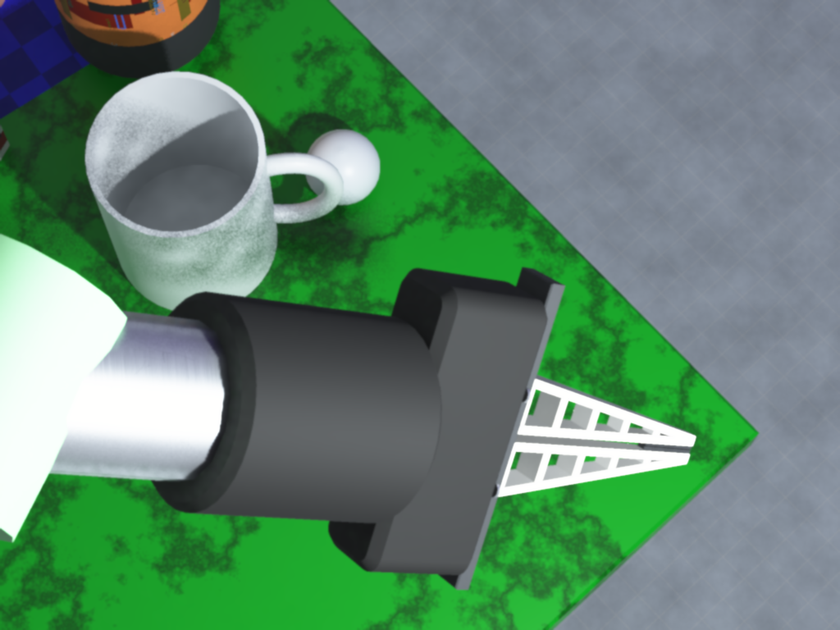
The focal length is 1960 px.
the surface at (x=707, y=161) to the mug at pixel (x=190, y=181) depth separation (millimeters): 954
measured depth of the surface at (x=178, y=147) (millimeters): 1028
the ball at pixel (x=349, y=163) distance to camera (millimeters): 1017
